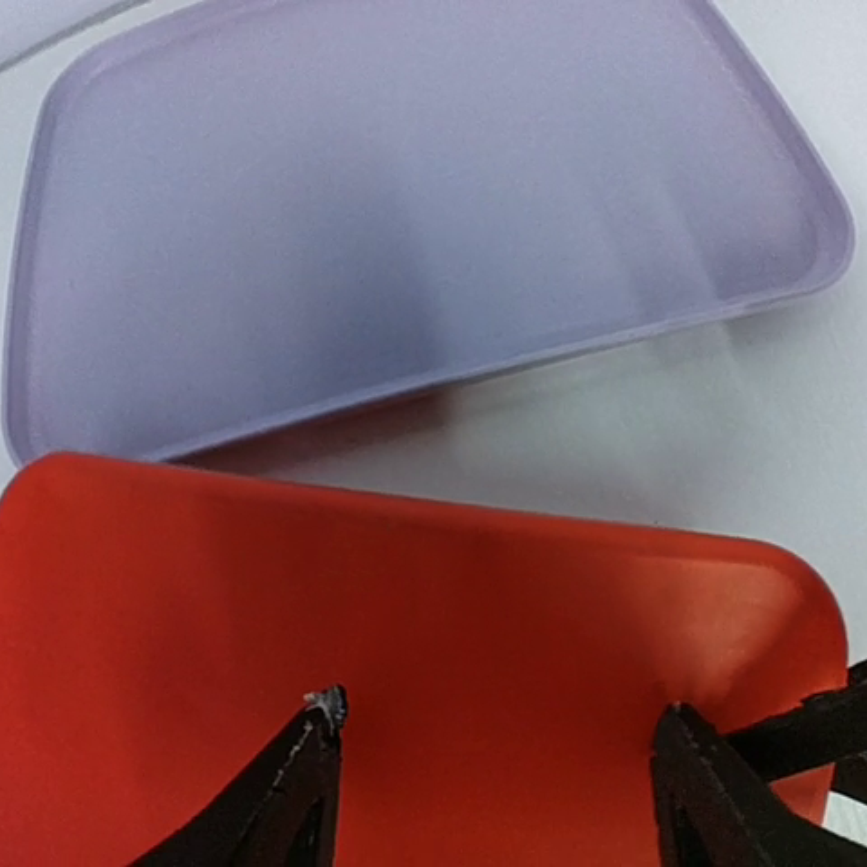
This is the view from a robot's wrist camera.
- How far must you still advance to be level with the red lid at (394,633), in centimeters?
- Still 1.3 cm.
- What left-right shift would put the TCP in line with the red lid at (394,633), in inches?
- 0.7 in left, roughly.
